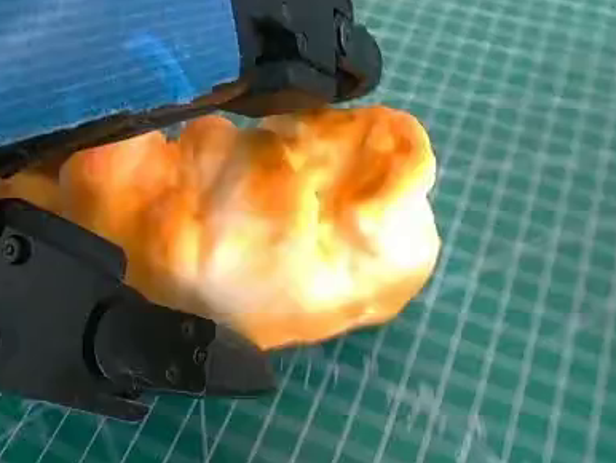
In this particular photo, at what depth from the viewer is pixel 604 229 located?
199 mm

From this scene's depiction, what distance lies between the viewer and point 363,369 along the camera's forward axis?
0.167 meters

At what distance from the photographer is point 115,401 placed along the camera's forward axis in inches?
3.75

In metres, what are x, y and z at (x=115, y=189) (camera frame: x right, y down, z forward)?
(-0.041, -0.009, 0.132)

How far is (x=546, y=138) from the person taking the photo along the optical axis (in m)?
0.220

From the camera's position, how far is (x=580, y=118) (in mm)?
226

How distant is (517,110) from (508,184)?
3.4 centimetres

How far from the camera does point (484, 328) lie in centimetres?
17.7

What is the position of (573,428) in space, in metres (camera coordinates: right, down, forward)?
(0.067, 0.050, 0.162)

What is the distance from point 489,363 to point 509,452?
0.024 m

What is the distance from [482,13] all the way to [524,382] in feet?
0.505

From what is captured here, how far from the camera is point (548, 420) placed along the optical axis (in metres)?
0.162

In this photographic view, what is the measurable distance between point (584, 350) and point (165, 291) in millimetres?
116

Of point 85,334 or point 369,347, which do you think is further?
point 369,347

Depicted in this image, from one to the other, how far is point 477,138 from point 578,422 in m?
0.098

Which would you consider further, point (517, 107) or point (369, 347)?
point (517, 107)

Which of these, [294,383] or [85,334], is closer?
[85,334]

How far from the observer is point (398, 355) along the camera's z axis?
6.68 inches

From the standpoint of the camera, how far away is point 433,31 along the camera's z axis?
0.249 metres

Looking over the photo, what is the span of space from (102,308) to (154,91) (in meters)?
0.039

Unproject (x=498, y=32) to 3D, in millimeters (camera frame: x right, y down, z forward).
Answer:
(73, -76, 251)

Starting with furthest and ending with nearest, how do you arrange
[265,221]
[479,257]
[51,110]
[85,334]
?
[479,257] → [265,221] → [85,334] → [51,110]

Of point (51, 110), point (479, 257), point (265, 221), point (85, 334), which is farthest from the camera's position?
point (479, 257)
